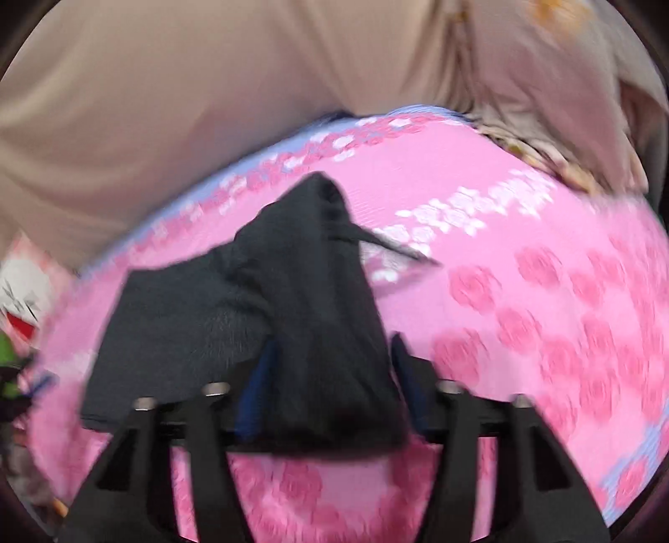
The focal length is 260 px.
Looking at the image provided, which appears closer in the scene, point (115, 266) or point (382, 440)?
point (382, 440)

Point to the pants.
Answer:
(176, 309)

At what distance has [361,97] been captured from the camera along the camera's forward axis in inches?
15.96

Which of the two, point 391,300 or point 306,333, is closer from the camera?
point 306,333

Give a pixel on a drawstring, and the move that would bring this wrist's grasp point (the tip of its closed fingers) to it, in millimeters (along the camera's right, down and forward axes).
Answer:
(393, 246), offset (47, -57, 68)

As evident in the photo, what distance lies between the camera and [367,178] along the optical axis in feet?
0.94

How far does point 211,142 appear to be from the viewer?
427mm

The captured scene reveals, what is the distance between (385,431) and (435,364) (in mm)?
49

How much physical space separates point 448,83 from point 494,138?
0.19 m

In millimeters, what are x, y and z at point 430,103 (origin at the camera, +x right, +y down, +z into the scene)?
(204, -350, 420)

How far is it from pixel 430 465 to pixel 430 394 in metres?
0.06

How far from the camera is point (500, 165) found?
0.24 meters

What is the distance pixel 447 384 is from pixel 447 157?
289 millimetres

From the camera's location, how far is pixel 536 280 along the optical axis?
0.14m

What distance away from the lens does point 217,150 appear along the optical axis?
0.45 meters

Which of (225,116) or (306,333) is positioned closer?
(306,333)

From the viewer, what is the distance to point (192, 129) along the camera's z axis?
378 mm

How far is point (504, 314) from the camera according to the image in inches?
5.21

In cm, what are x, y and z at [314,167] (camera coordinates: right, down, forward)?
(-2.6, -15.4, 35.6)
